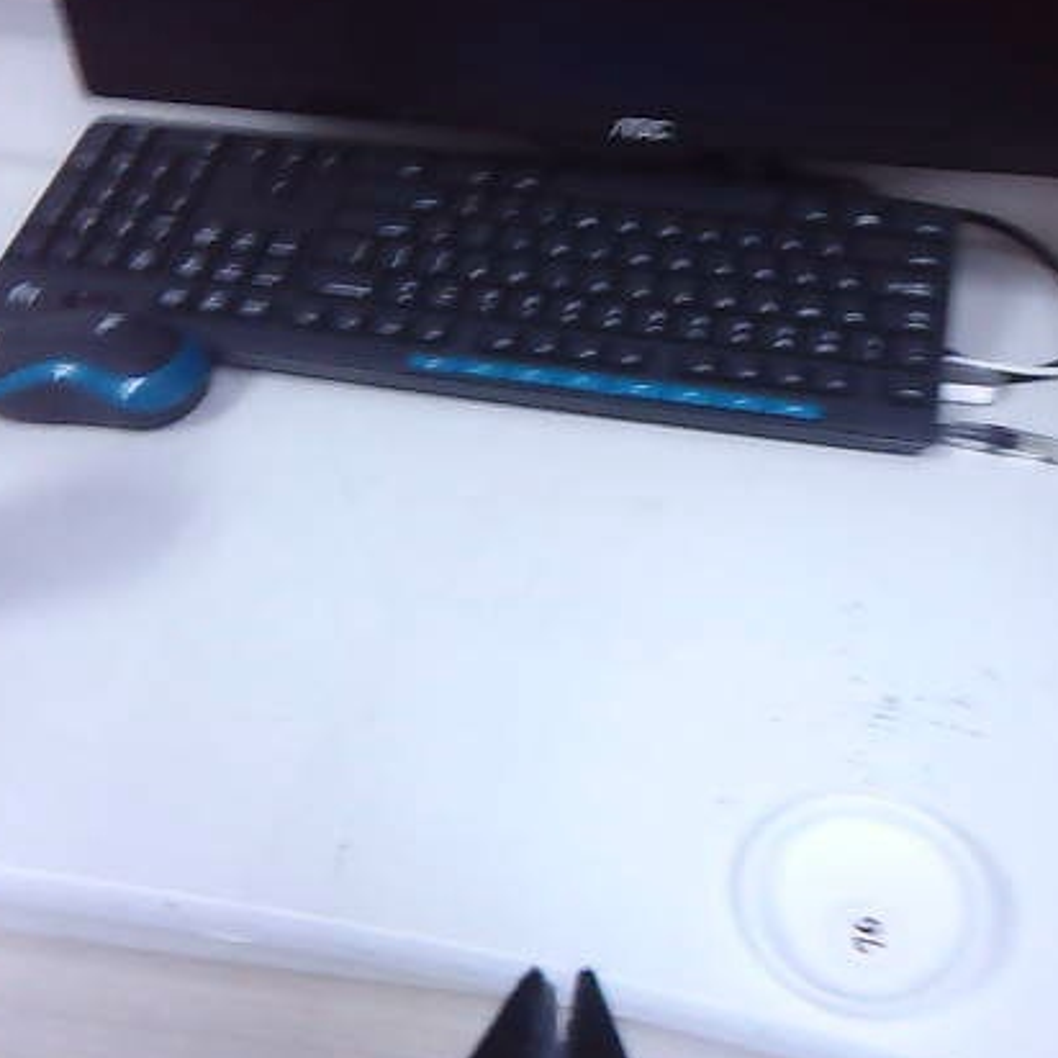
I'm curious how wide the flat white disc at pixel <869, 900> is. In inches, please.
3.0 in
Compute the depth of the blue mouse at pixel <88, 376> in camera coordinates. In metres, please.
0.472 m
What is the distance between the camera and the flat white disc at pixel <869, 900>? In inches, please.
12.8 in
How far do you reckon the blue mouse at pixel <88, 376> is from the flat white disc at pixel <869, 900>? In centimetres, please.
36.4 cm
